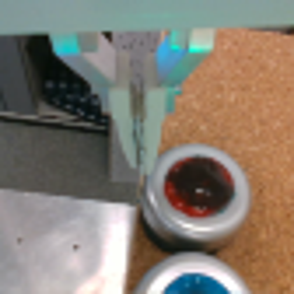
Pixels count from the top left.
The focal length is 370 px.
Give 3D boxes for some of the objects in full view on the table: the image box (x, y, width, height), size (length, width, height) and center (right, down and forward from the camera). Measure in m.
silver round metal container: [140, 144, 112, 108], [0.066, 0.063, 0.037], [0.031, 0.036, 0.240] m

